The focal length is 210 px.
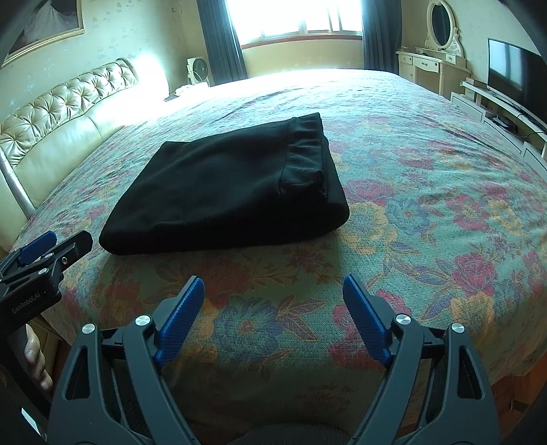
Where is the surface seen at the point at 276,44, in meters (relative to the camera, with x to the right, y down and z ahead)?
(0.021, -2.533, 2.176)

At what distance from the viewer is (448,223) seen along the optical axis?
186 mm

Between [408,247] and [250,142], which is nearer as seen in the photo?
[408,247]

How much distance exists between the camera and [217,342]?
0.148 meters

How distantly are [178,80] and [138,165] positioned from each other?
8.108 ft

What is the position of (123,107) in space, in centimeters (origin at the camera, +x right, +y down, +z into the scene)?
(-108.5, -82.7, 103.3)

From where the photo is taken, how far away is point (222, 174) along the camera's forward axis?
234mm

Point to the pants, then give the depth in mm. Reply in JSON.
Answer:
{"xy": [232, 192], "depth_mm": 212}

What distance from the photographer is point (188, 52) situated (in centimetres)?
208.2

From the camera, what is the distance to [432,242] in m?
0.174

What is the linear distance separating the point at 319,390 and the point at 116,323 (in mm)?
206

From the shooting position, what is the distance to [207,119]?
56.6 cm

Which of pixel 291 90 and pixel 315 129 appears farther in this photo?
pixel 291 90

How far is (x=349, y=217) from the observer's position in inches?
8.61

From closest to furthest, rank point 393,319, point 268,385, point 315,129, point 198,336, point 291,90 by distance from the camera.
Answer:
1. point 393,319
2. point 268,385
3. point 198,336
4. point 315,129
5. point 291,90

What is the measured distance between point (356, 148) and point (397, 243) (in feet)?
0.609

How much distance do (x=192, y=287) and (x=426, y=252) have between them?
8.17 inches

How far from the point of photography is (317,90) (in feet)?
2.135
